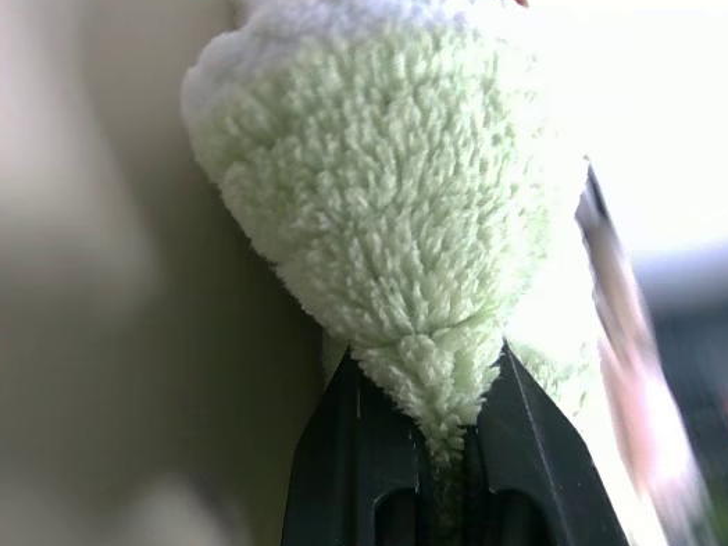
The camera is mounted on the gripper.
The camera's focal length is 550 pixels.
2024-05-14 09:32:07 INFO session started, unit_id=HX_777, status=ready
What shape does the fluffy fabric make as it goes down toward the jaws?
A wedge narrowing toward the bottom

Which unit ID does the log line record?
The log line records the unit ID HX_777.

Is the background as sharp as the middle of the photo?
No, the background is much blurrier than the middle of the photo.

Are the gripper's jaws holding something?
Yes, they are.

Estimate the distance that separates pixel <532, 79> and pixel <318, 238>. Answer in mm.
33

